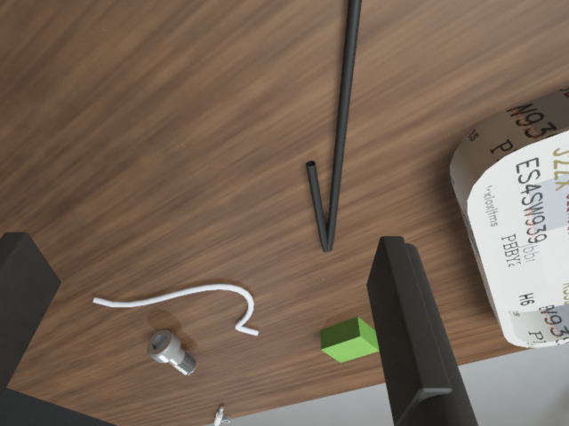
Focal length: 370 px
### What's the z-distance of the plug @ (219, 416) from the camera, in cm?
The depth is 54.8 centimetres.

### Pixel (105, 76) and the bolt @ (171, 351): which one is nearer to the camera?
Pixel (105, 76) is closer to the camera.

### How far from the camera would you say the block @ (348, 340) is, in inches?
About 13.9 inches.

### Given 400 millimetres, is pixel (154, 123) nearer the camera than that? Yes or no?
Yes.

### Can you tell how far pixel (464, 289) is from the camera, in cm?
Close to 32.8 centimetres.

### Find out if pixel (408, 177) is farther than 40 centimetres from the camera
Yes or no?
No.

